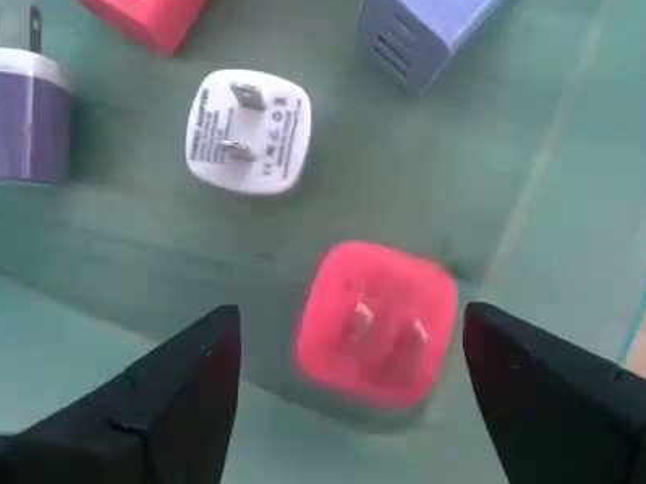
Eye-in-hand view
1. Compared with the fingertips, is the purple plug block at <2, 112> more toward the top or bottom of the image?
top
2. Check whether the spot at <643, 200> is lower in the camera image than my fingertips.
no
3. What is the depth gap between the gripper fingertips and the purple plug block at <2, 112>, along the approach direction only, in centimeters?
4.1
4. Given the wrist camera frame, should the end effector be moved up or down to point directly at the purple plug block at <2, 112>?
up
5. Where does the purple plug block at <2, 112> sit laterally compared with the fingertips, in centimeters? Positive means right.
-9.0
